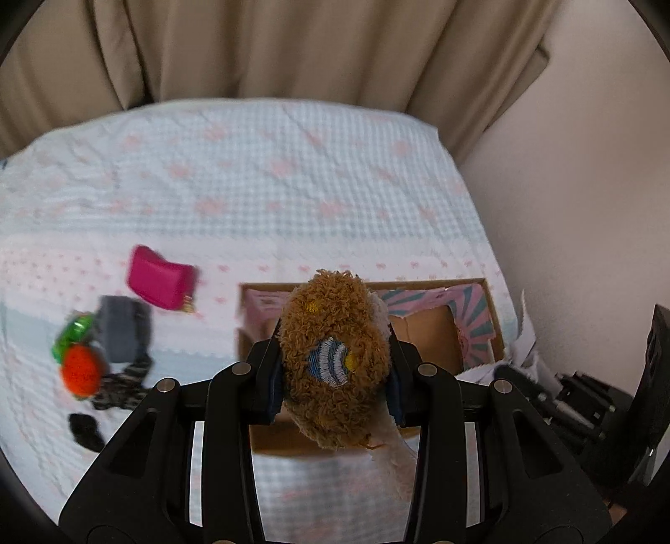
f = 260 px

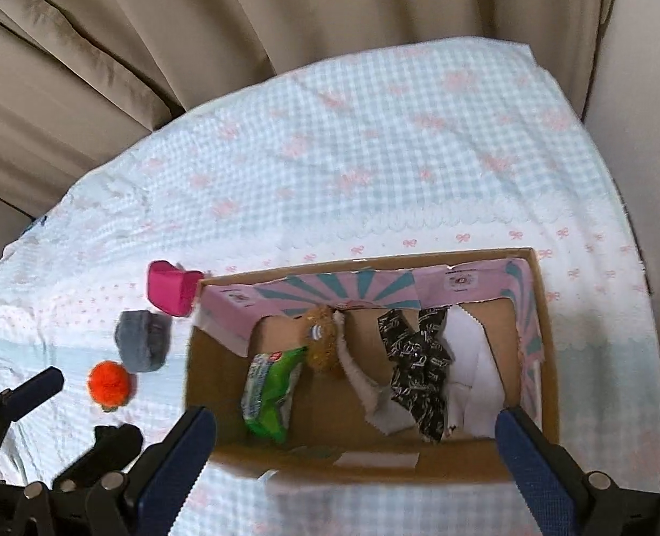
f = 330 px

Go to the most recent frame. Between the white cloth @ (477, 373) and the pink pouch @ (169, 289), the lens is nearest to the white cloth.
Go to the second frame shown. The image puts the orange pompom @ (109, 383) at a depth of 36.9 cm.
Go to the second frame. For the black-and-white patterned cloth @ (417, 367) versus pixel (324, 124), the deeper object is pixel (324, 124).
